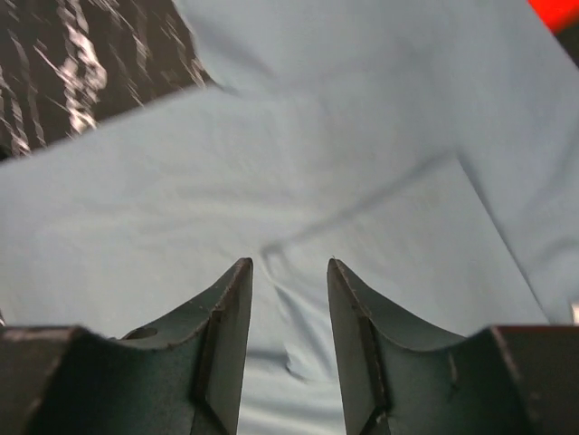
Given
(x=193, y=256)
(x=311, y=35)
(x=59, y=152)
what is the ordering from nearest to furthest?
(x=311, y=35) → (x=193, y=256) → (x=59, y=152)

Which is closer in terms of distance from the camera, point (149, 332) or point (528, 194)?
point (149, 332)

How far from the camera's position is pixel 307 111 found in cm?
29.3

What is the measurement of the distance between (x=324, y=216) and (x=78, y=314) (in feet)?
1.071

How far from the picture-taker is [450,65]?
0.840 feet

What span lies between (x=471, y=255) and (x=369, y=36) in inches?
7.31

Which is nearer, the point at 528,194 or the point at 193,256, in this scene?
the point at 528,194

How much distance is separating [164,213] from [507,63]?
31.8 cm

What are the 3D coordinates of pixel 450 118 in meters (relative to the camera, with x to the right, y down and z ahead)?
(0.117, -0.077, 0.262)

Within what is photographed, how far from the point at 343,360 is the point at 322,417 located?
268 millimetres

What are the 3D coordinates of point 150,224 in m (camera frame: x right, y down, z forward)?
(-0.146, 0.003, 0.363)

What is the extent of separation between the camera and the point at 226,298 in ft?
0.330

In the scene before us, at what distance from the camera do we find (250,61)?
0.301 metres

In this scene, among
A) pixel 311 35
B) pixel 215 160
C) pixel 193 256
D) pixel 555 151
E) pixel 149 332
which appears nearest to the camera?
pixel 149 332

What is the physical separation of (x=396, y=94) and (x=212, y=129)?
16.3 cm

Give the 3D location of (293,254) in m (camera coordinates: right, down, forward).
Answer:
(0.000, 0.029, 0.318)

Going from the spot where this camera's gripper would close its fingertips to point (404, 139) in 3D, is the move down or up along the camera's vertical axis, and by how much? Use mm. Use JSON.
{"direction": "up", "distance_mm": 83}

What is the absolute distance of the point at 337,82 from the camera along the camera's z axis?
0.925ft

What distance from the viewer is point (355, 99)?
0.280 m

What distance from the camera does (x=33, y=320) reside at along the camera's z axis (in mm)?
446

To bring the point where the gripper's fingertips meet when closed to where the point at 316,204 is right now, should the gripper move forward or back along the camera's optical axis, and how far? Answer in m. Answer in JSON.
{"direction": "forward", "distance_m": 0.156}

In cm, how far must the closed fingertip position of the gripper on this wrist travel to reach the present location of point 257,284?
19.3

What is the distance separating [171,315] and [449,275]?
0.248 meters

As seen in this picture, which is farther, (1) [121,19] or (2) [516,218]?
(1) [121,19]

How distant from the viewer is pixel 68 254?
0.408 meters

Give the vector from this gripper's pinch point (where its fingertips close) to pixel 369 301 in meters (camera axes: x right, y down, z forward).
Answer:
(0.023, 0.003, -0.051)

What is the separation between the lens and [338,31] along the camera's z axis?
0.904 ft
